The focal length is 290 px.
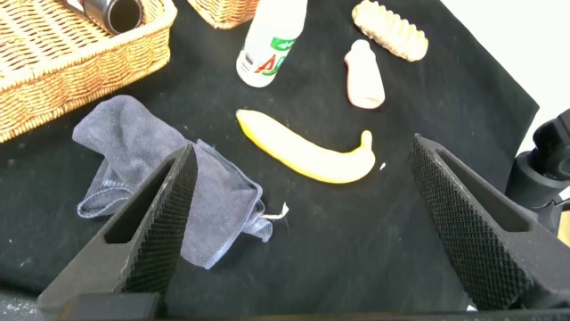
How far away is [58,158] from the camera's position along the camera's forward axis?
25.6 centimetres

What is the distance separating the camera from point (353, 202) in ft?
1.16

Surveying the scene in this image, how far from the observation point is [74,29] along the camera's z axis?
29.8 centimetres

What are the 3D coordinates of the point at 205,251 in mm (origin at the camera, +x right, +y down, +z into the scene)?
(-61, 75, 235)

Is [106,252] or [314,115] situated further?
[314,115]

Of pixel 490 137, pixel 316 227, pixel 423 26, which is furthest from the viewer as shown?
pixel 423 26

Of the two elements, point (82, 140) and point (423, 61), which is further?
point (423, 61)

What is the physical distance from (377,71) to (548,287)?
405 mm

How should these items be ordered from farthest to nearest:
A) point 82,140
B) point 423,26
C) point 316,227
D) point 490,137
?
point 423,26, point 490,137, point 316,227, point 82,140

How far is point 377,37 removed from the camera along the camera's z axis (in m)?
0.49

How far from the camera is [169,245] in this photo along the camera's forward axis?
92 mm

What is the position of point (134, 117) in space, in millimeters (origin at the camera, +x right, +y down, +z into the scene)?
(-130, -38, 256)

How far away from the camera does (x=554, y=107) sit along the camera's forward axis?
0.65m

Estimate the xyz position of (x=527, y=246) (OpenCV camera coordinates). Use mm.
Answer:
(62, 22, 71)

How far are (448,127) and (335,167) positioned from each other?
0.28 m

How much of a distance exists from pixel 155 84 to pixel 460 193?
1.049 feet

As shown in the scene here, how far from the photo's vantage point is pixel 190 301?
9.76 inches

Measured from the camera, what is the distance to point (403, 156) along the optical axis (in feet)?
1.37

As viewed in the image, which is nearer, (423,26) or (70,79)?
(70,79)

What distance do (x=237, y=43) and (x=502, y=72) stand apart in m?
0.60

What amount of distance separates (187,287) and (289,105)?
24.5cm

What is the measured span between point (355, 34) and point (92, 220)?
462mm

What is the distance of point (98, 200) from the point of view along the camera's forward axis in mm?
247
